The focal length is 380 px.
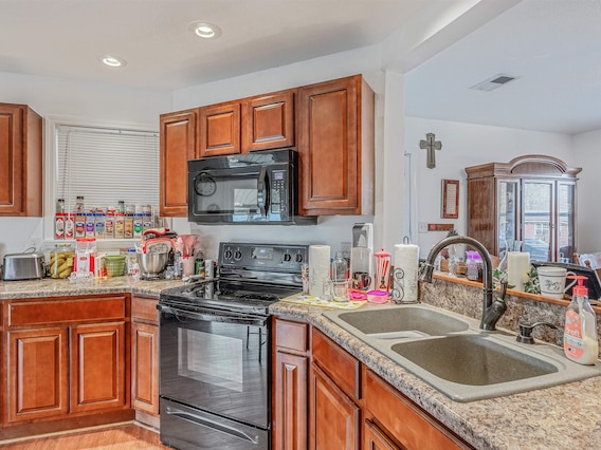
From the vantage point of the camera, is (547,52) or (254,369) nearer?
(254,369)

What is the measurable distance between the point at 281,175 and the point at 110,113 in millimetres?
1671

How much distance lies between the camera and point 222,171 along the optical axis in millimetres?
2337

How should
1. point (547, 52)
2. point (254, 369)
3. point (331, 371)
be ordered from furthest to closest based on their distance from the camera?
point (547, 52) > point (254, 369) > point (331, 371)

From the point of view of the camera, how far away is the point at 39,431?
224 cm

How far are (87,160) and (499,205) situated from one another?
13.3 feet

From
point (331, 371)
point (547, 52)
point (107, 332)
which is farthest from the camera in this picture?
point (547, 52)

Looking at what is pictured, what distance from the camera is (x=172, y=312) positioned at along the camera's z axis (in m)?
2.03

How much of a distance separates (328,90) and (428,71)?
1.36m

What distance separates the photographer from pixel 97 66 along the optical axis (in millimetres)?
2547

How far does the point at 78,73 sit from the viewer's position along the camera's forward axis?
2.67 m

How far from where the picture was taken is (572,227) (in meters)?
4.41

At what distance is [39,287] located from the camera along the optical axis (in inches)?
86.6

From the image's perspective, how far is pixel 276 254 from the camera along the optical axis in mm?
2432

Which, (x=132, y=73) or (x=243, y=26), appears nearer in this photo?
(x=243, y=26)

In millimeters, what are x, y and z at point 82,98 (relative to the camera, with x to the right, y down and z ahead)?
(-1680, -971, 2831)

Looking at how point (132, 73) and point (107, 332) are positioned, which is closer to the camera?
point (107, 332)

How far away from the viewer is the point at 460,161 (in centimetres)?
458

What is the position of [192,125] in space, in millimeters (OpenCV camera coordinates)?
(-742, -682, 2538)

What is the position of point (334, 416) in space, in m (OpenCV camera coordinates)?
(0.13, 0.74, 1.46)

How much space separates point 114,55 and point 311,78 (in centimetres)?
128

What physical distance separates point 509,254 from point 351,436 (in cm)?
90

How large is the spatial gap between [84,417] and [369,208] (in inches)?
85.9
